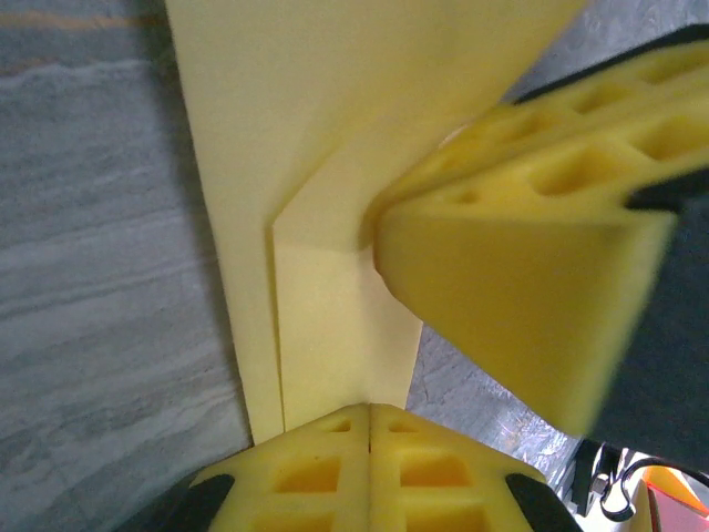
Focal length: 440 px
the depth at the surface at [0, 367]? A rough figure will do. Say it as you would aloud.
five centimetres
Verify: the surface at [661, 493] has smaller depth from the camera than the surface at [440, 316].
no
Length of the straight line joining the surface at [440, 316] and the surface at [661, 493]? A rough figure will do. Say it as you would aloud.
seventy-four centimetres
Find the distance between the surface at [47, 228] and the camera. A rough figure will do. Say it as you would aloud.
five centimetres
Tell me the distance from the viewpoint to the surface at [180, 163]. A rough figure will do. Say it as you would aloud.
five centimetres
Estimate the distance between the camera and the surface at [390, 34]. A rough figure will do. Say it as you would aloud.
seven centimetres
